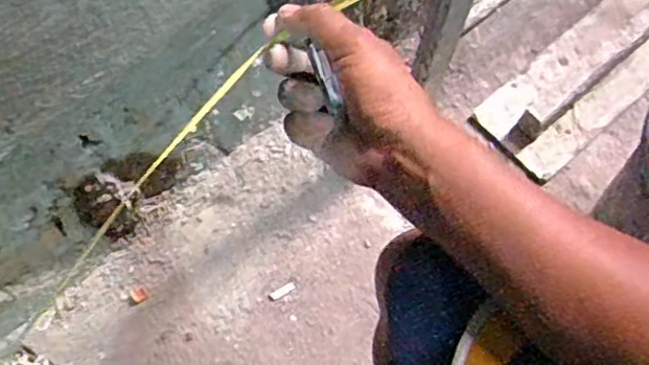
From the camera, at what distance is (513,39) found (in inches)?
39.97

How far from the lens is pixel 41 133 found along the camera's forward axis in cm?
57.3

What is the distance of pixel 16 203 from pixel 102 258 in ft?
0.686

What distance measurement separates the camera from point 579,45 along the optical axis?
3.197ft

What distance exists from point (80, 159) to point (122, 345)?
0.900ft

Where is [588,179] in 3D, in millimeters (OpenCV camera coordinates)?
(372, -4, 910)

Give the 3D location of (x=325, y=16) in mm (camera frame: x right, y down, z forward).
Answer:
(1, -108, 425)

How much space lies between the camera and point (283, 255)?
33.54 inches

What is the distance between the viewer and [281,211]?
2.858 ft

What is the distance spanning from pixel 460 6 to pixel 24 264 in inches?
21.82

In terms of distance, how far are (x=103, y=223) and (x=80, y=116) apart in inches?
8.99

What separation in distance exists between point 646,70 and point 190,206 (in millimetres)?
678

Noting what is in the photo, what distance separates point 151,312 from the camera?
823 mm

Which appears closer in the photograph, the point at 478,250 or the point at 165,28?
the point at 478,250

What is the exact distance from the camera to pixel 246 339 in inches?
31.55

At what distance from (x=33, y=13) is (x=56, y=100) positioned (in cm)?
9.8

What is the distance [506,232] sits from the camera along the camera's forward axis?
0.390 m

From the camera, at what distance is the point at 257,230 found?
0.863 metres

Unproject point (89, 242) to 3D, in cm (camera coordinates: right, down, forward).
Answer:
(-28.6, 7.3, 80.1)

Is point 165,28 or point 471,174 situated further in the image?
point 165,28
